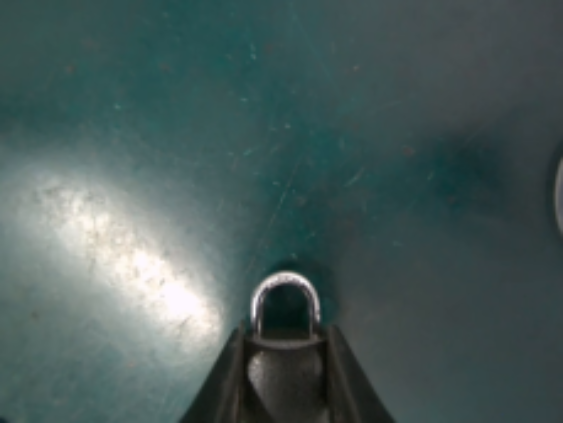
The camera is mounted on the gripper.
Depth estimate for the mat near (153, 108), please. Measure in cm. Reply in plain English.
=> Around 9.2 centimetres.
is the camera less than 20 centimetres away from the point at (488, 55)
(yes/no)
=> yes
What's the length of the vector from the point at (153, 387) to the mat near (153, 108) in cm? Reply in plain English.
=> Roughly 11.0 centimetres.
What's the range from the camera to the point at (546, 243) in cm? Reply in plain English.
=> Maybe 10.2 centimetres.
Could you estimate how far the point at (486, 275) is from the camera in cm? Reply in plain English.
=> Close to 10.3 centimetres.
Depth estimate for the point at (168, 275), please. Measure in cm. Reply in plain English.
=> Close to 10.1 centimetres.
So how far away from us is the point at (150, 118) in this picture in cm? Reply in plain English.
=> 9.3 centimetres, roughly.
